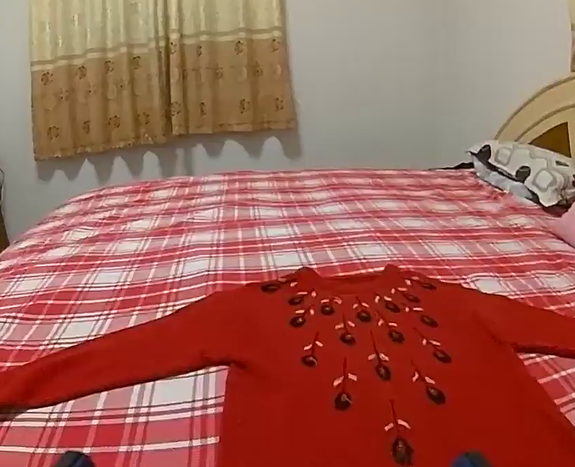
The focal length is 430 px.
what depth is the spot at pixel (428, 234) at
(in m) 0.894 m.
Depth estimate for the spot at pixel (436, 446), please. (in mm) 328 mm.
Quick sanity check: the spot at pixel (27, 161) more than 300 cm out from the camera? Nope.
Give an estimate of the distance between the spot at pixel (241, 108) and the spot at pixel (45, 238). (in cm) 151.4 cm.
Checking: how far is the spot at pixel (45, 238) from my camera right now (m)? 0.982 m.
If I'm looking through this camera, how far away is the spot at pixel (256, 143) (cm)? 239.6 cm.
